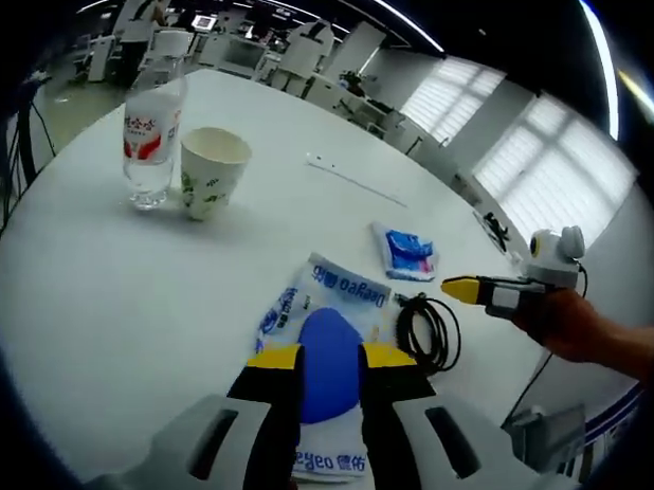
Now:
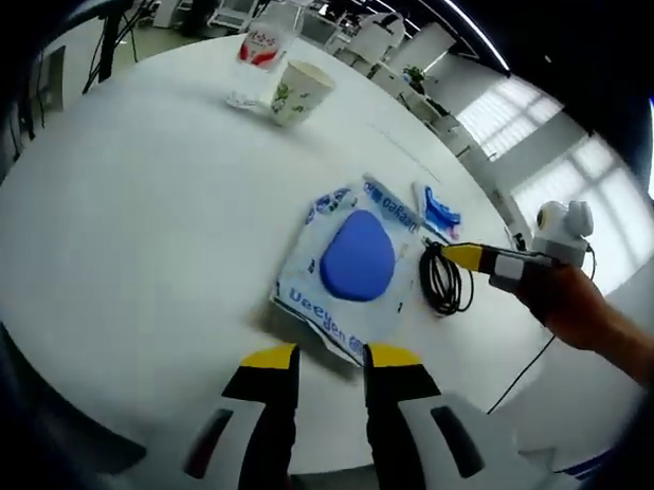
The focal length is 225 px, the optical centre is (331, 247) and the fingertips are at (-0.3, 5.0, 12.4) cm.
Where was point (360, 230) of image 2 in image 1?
[322, 335]
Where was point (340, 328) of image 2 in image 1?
[324, 455]
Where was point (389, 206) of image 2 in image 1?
[349, 288]
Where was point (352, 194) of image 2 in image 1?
[302, 292]
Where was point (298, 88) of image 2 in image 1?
[202, 176]
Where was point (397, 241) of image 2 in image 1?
[366, 326]
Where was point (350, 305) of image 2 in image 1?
[332, 423]
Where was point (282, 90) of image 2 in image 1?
[185, 180]
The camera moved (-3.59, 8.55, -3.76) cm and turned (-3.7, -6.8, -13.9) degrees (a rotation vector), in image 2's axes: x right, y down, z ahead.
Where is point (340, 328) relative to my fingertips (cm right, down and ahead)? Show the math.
Same point in image 1: (324, 455)
Lens distortion: too large to triangulate
Estimated depth ~ 16.5 cm
Right of the camera ~ 0.7 cm
Down from the camera ~ 6.3 cm
From the fingertips = (right, down, depth) - fingertips = (0.7, 6.3, 16.5) - (-0.3, 5.0, 12.4) = (1.0, 1.3, 4.1) cm
Is that point where the fingertips would close? no
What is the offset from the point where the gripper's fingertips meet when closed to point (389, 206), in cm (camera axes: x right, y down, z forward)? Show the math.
Same point in image 1: (349, 288)
Lens distortion: small
With the camera's turn undone = (349, 288) rotated by (3.7, 6.8, 13.9) degrees = (367, 280)
Shift in y = 280 - 206 = 74 px
Pixels from centre = 280 - 247 = 33 px
Depth = (focal length * move down - pixels from centre * move ahead) / shift = (225 * 8.55 - 33 * (-3.76)) / 74 = (1923.75 - (-124.08)) / 74 = 2047.83 / 74 = 27.7 cm
Right of the camera ~ 7.4 cm
Down from the camera ~ -5.1 cm
From the fingertips = (right, down, depth) - fingertips = (7.4, -5.1, 27.7) - (-0.3, 5.0, 12.4) = (7.7, -10.1, 15.3) cm
Is that point where the fingertips would close? no
